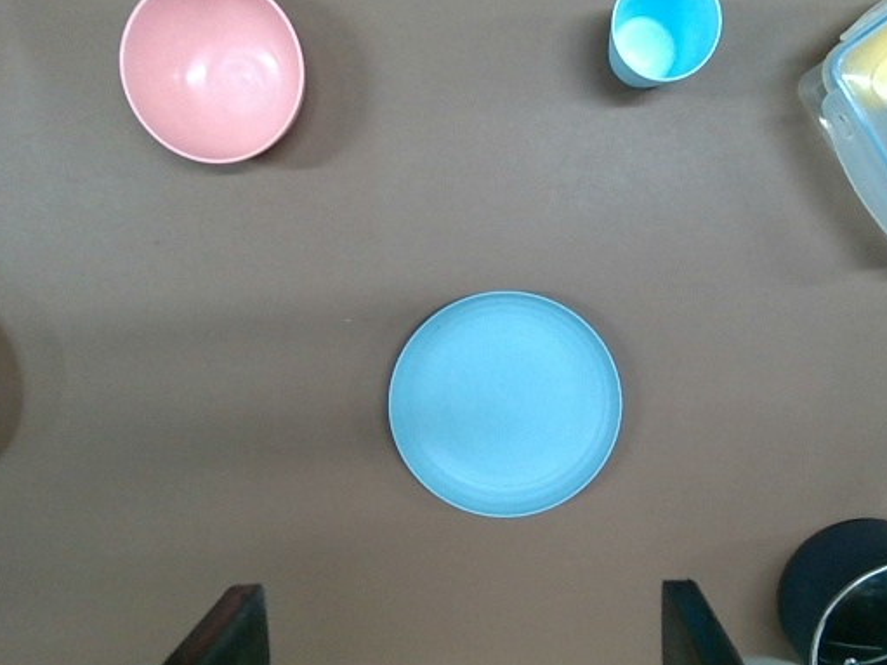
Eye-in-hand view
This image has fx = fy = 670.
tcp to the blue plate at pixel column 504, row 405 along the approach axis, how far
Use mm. 431 mm
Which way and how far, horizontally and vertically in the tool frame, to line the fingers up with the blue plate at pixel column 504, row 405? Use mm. 9 mm right, 42 mm down
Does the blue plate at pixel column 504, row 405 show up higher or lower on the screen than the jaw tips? higher
